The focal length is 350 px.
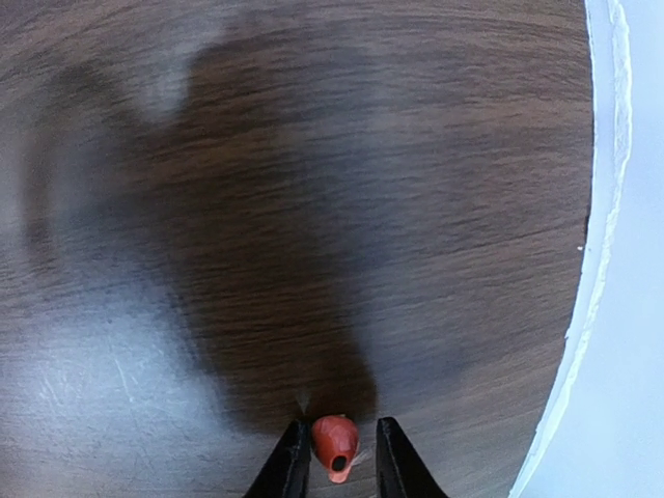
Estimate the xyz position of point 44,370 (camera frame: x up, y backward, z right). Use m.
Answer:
(-0.034, -0.070, -0.081)

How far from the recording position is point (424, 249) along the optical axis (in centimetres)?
8.2

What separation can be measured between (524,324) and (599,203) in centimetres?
4.8

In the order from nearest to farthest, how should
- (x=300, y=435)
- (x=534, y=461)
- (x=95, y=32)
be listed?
(x=95, y=32)
(x=300, y=435)
(x=534, y=461)

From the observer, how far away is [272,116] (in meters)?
0.07

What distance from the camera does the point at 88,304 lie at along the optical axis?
6.8cm

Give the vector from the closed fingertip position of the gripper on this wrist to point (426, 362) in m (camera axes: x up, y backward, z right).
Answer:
(0.022, -0.003, 0.024)

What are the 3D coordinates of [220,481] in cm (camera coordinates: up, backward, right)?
(-7.8, -9.5, -3.9)

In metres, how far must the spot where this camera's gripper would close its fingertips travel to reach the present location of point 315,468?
0.02

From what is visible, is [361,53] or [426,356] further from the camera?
[426,356]

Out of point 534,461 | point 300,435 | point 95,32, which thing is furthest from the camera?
point 534,461

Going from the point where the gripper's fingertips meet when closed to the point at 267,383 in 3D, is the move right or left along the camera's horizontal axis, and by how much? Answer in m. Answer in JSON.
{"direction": "left", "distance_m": 0.020}

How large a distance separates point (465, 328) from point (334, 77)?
0.242 feet

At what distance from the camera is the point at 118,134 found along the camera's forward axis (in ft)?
0.19

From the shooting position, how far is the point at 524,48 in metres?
0.07

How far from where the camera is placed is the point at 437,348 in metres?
0.09

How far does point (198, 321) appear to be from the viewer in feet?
0.25

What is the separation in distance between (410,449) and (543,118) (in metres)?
0.09

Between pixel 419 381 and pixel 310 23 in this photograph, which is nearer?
pixel 310 23

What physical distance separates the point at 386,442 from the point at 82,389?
8.3 centimetres

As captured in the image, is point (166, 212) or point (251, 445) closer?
point (166, 212)

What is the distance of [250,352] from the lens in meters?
0.08

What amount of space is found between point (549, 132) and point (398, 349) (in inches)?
2.85

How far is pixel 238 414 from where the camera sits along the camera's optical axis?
0.09 m

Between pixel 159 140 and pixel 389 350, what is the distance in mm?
75

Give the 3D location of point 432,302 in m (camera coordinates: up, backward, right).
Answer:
(-0.014, -0.088, 0.025)

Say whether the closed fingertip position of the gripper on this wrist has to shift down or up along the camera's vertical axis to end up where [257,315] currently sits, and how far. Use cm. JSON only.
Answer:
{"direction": "up", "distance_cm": 3.9}
